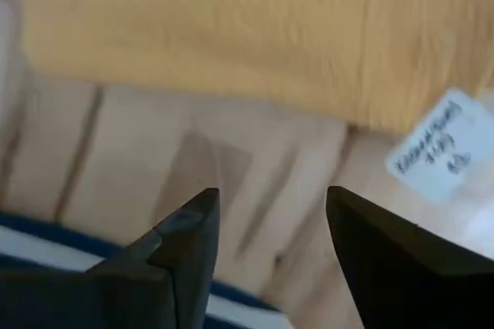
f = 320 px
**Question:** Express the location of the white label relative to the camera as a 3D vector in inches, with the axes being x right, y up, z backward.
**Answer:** (5.5, 0.3, -8.3)

